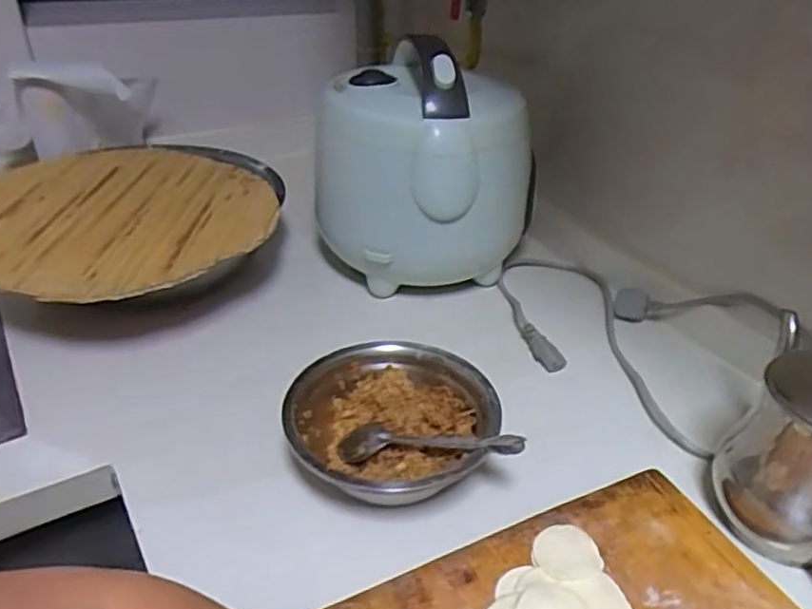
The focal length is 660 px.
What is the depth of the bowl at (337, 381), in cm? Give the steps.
Edges: (281, 421), (502, 421)
Actual span ≈ 18.6 cm
Span in pixels = 502 - 281 = 221 px
Depth = focal length · actual span / span in pixels = 660 · 18.6 / 221 = 55.5 cm
